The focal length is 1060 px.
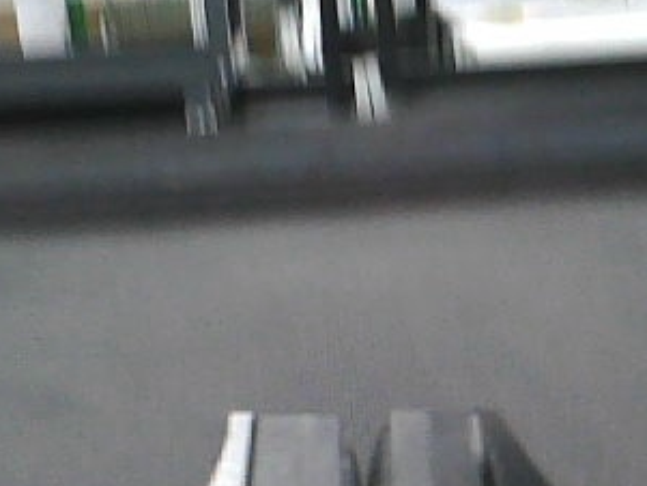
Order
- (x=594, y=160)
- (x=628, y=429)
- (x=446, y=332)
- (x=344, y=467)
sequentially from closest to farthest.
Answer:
(x=344, y=467) → (x=628, y=429) → (x=446, y=332) → (x=594, y=160)

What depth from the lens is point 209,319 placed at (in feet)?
2.918

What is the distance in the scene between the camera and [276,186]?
1.150 metres

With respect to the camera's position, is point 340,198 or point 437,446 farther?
point 340,198

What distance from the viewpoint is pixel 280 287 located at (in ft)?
3.120

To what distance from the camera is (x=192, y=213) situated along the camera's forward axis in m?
1.160

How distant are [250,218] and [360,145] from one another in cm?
14.6

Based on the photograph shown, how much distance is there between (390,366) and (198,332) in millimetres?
173

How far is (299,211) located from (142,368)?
1.263 feet

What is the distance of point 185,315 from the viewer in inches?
35.57

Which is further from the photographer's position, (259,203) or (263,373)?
(259,203)

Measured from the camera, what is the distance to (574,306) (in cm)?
85.8

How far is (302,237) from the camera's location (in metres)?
1.078

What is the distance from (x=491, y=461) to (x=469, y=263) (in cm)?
87.2

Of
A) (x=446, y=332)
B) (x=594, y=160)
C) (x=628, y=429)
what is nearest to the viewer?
(x=628, y=429)

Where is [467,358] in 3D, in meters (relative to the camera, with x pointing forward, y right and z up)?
(0.787, 0.106, -0.085)

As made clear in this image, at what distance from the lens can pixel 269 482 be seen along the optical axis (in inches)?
3.96

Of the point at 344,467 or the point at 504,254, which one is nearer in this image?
the point at 344,467

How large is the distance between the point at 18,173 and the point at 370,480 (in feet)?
3.700

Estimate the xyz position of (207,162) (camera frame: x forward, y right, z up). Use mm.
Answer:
(1168, -127, 89)

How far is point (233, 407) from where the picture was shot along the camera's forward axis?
2.385 ft

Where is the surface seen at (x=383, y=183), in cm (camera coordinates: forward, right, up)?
(114.1, 6.5, 6.4)

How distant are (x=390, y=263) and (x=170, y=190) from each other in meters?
0.294
